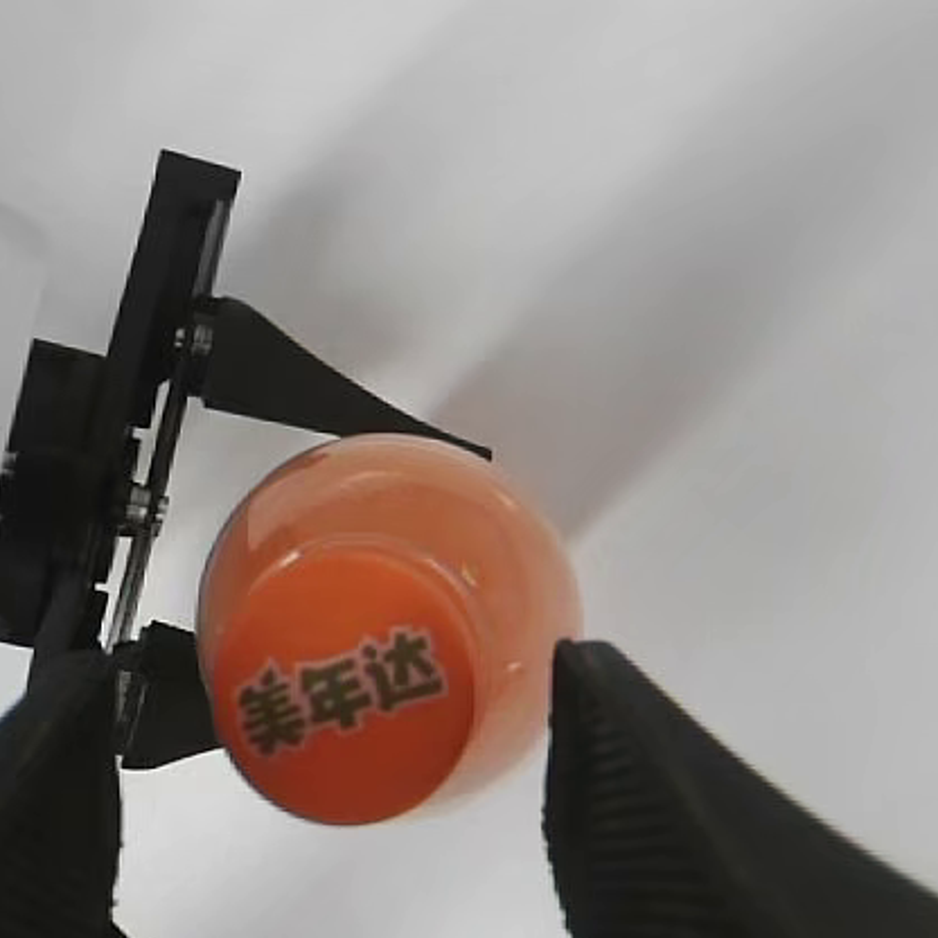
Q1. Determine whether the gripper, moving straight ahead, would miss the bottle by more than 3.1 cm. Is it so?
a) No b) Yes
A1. a)

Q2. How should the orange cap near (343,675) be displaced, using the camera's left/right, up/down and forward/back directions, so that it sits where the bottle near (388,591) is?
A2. 0.5 cm to the right / 0.9 cm up / 0.2 cm forward

